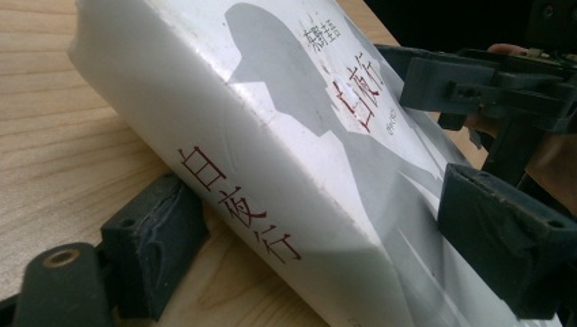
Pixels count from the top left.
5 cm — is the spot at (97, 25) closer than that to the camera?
No.

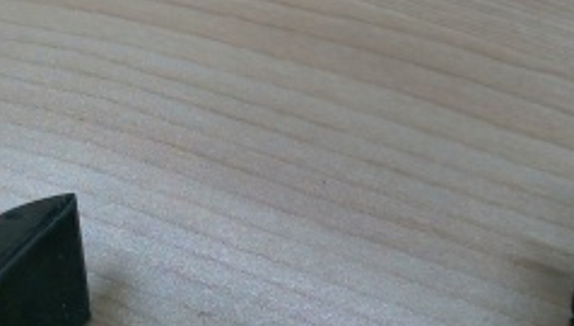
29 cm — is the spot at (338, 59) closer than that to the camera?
Yes.

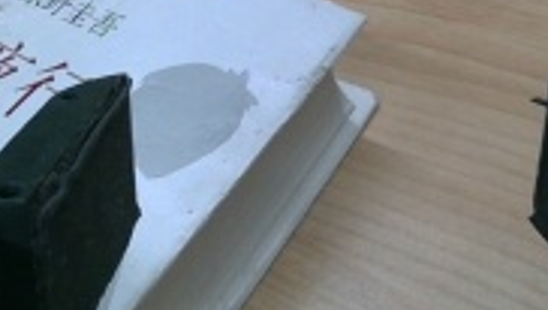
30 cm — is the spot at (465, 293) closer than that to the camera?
Yes.

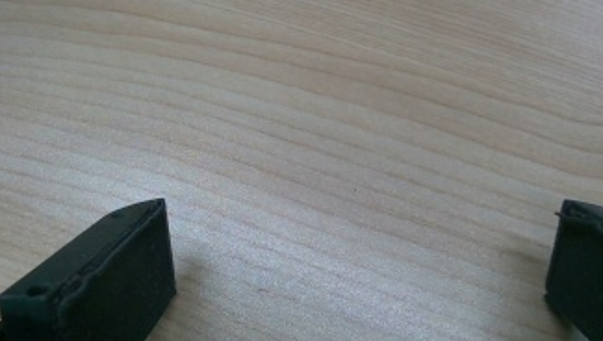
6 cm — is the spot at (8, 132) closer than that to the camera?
No.

